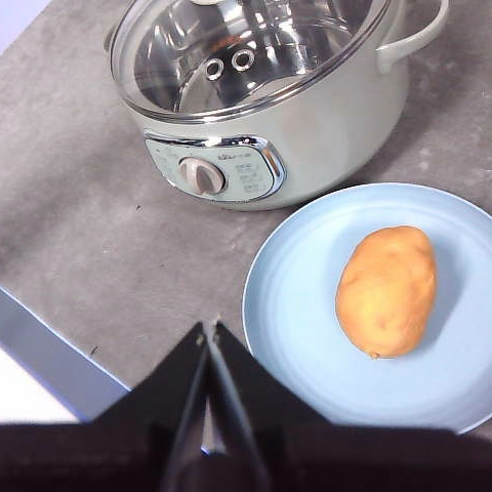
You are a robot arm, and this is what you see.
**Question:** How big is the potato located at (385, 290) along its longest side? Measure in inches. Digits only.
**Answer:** 3.5

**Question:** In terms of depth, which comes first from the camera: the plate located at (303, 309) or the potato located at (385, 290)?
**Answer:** potato

